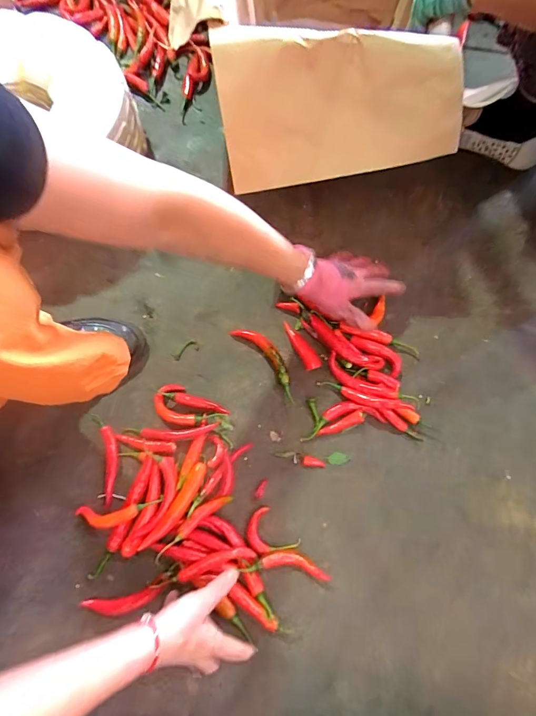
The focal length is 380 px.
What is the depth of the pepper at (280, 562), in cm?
50.3
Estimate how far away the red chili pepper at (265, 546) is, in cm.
51.6
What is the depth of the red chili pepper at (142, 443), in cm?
55.2
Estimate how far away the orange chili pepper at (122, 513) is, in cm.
51.9
